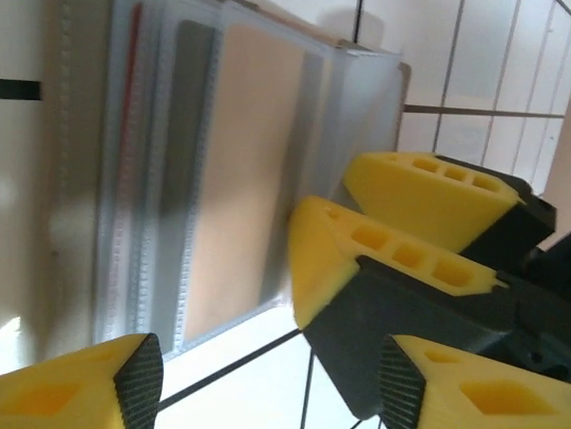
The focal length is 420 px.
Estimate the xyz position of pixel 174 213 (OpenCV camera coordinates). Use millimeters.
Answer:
(-29, 0, 109)

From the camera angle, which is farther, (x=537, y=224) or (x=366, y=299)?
(x=537, y=224)

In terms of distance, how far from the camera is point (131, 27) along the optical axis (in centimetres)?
8.6

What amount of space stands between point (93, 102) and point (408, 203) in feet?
0.414

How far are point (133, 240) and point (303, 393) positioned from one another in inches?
5.64

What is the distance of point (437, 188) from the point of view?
16.4 cm

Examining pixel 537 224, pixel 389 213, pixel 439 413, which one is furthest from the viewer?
pixel 389 213

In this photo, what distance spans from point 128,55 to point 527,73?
1.233ft

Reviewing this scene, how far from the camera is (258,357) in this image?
173mm

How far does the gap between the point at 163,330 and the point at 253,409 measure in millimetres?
79

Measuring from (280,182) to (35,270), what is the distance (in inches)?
2.97

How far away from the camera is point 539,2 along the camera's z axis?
13.20 inches

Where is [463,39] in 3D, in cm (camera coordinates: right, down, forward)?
(10.2, -10.0, 24.2)

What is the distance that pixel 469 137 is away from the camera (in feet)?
0.963

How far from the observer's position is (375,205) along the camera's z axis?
18.0 centimetres

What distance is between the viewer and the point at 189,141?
0.105 metres

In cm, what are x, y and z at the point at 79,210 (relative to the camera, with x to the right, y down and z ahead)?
(-4.5, -0.1, 9.0)

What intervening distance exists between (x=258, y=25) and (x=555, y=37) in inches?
16.02

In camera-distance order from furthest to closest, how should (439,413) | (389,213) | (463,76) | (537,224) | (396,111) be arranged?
1. (463,76)
2. (396,111)
3. (389,213)
4. (537,224)
5. (439,413)

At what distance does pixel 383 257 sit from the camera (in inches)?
4.61

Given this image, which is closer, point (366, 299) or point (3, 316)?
point (3, 316)

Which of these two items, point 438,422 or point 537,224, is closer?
point 438,422

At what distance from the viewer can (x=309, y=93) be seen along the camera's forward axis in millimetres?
136
